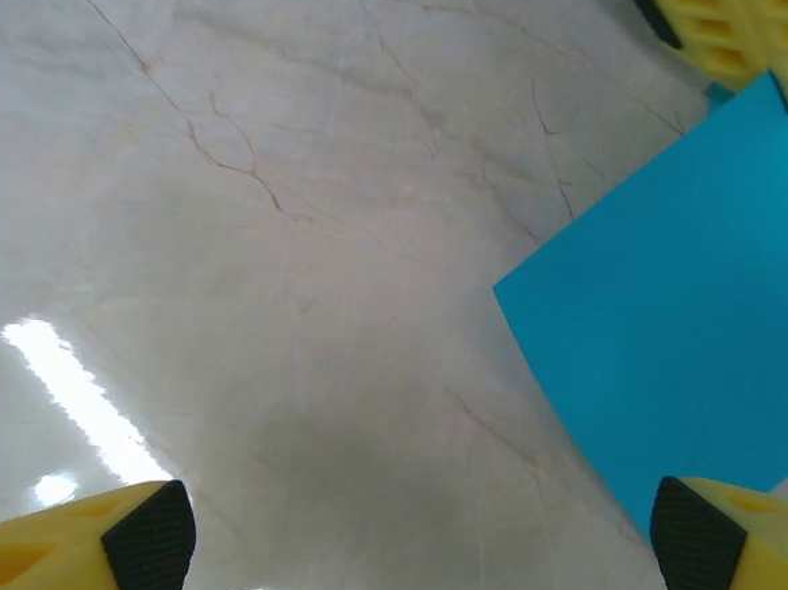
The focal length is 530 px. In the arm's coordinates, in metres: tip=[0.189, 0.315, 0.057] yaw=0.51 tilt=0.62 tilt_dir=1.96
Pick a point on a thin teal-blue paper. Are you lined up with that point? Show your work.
Thin teal-blue paper: pixel (680, 322)
Going straight down, the gripper lands at: (407, 472)
Error right in the picture ~ 0.068 m
Error up in the picture ~ 0.037 m
Picture right, in the arm's axes = (cos(yaw), sin(yaw)) = (cos(0.51), sin(0.51)) = (0.873, 0.488)
Picture up, in the arm's axes = (-sin(yaw), cos(yaw)) = (-0.488, 0.873)
Move = error right * picture right + error up * picture up = 0.068 * (0.873, 0.488) + 0.037 * (-0.488, 0.873) = (0.041, 0.065) m
New position = tip + move = (0.189, 0.315) + (0.041, 0.065) = (0.230, 0.380) m
Distance to move = sqrt(0.041**2 + 0.065**2) = 0.077 m
Lined up (within 0.02 m)? 0.077 >= 0.02, so no
